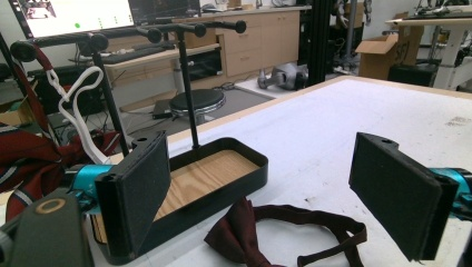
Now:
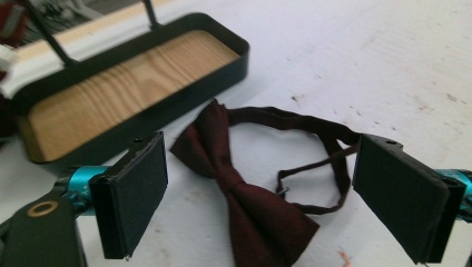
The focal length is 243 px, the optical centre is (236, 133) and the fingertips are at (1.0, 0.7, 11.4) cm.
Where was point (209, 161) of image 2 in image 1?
[239, 245]
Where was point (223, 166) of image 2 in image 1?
[251, 248]
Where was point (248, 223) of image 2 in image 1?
out of view
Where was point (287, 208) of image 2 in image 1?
out of view
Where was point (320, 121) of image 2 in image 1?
[329, 215]
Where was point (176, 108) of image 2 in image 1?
[210, 206]
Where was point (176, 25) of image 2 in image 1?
[211, 145]
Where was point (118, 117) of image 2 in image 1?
[163, 212]
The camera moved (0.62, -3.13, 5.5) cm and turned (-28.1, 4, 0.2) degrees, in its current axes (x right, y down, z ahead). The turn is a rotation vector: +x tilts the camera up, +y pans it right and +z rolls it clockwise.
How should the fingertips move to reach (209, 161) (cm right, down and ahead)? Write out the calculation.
Match in image 1: (239, 245)
Lens distortion: small
With the camera's turn undone = (239, 245) rotated by (28.1, -4, -0.2) degrees = (222, 119)
Disparity in y = 119 - 161 = -42 px
Pixels from centre = 119 - 133 = -14 px
Depth = (focal length × move down - pixels from centre × move ahead) / disparity = (243 × (-3.13) - (-14) × 5.5) / (-42) = (-760.59 - (-77)) / (-42) = -683.59 / (-42) = 16.3 cm
Right of the camera = (x - centre x) × depth / focal length = (209 - 236) × 16.3 / 243 = -1.8 cm
Down from the camera = (y - centre y) × depth / focal length = (161 - 133) × 16.3 / 243 = 1.9 cm
Offset = (right, down, depth) - fingertips = (-1.8, 1.9, 16.3) - (1.0, 0.7, 11.4) = (-2.8, 1.2, 4.9) cm
Would the fingertips close on that exact spot? no
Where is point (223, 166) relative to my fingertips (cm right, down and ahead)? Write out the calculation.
Match in image 1: (251, 248)
Lens distortion: small
With the camera's turn undone = (251, 248) rotated by (28.1, -4, -0.2) degrees = (233, 121)
Disparity in y = 121 - 166 = -45 px
Pixels from centre = 121 - 133 = -12 px
Depth = (focal length × move down - pixels from centre × move ahead) / disparity = (243 × (-3.13) - (-12) × 5.5) / (-45) = (-760.59 - (-66)) / (-45) = -694.59 / (-45) = 15.4 cm
Right of the camera = (x - centre x) × depth / focal length = (223 - 236) × 15.4 / 243 = -0.8 cm
Down from the camera = (y - centre y) × depth / focal length = (166 - 133) × 15.4 / 243 = 2.1 cm
Offset = (right, down, depth) - fingertips = (-0.8, 2.1, 15.4) - (1.0, 0.7, 11.4) = (-1.8, 1.4, 4.0) cm
Would the fingertips close on that exact spot? no
